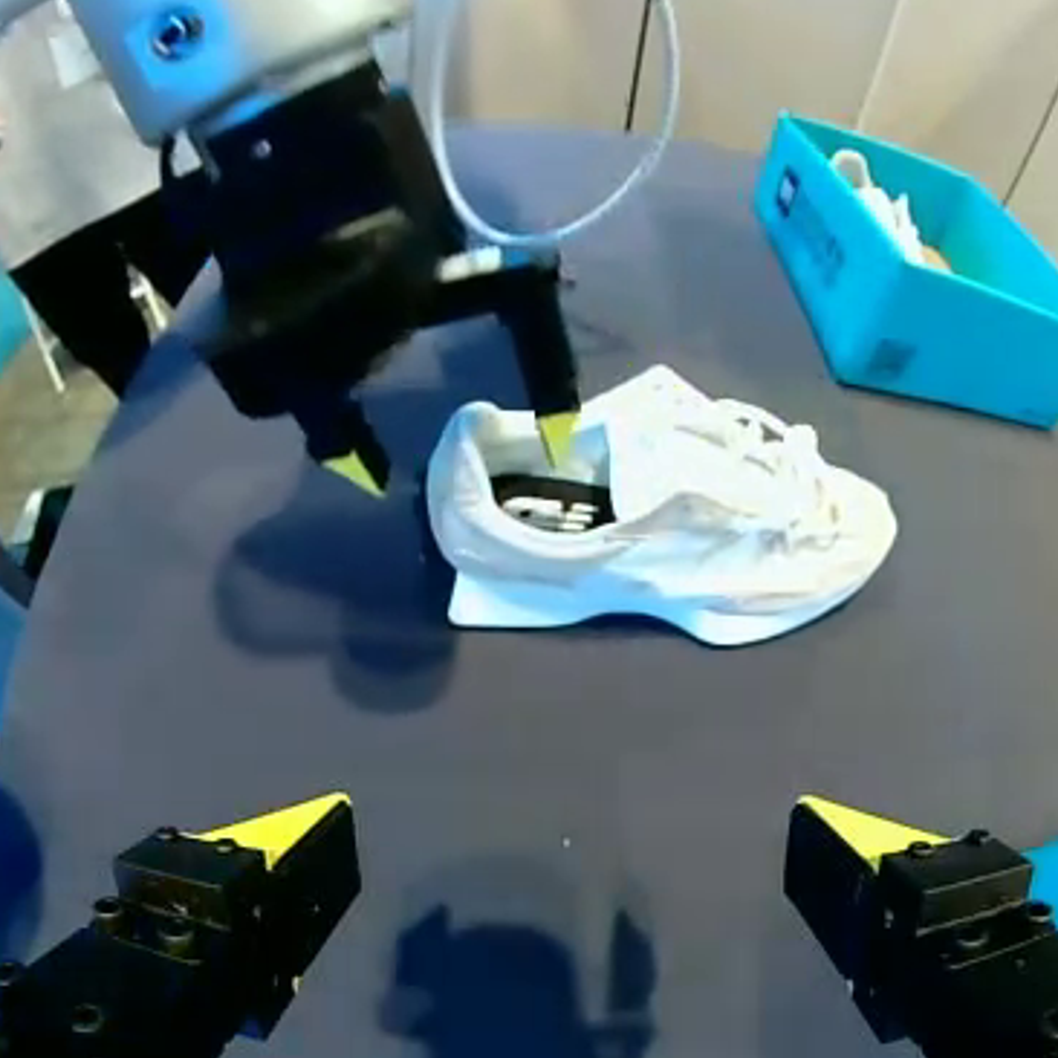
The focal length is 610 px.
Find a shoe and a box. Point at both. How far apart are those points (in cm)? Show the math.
Shoe: pixel (692, 510), depth ≈ 27.1 cm
Box: pixel (1001, 336), depth ≈ 41.4 cm
Difference across the image ≈ 37.8 cm
Depth difference = 41.4 - 27.1 = 14.3 cm
Straight-line distance = sqrt(difference across the image^2 + depth difference^2) = sqrt(37.8^2 + 14.3^2) = 40.4 cm
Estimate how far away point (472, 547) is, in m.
0.292
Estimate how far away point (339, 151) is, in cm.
13.0
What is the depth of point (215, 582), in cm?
34.4
